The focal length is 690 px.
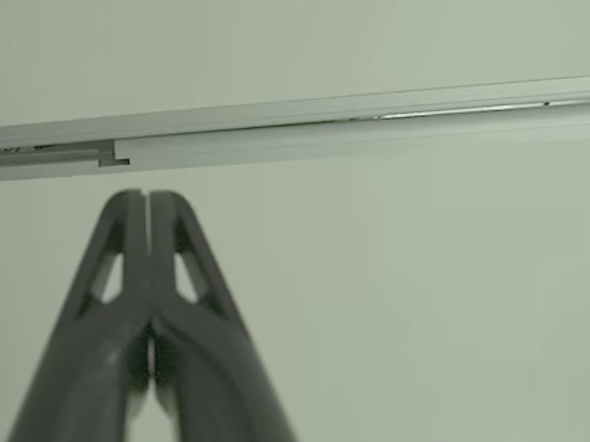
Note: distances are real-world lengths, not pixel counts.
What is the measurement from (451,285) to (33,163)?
513 millimetres

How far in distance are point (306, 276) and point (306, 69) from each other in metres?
0.26

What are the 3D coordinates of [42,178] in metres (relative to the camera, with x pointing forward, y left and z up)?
(0.701, 0.265, 0.042)

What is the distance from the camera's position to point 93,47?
63.8 centimetres

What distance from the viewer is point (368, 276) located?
2.857 ft

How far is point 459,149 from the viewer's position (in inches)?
31.08

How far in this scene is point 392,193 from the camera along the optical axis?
807 mm

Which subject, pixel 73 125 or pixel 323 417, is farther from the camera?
pixel 323 417

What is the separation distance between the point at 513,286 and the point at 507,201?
0.420ft

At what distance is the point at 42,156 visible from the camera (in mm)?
694

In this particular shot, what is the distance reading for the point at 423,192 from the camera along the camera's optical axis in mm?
813

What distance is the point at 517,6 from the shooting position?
0.69m

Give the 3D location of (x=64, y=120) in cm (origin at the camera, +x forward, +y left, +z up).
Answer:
(67.7, 23.5, 10.0)

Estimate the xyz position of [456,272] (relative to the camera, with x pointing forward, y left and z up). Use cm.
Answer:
(89.3, -18.2, -5.7)

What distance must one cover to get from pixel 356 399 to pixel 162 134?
0.48m

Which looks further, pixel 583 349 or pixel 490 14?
pixel 583 349

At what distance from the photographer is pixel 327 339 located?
919 millimetres

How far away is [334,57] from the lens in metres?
0.70

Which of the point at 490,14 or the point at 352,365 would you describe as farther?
the point at 352,365

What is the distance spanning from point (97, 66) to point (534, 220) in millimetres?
518

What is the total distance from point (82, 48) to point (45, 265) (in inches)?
10.43
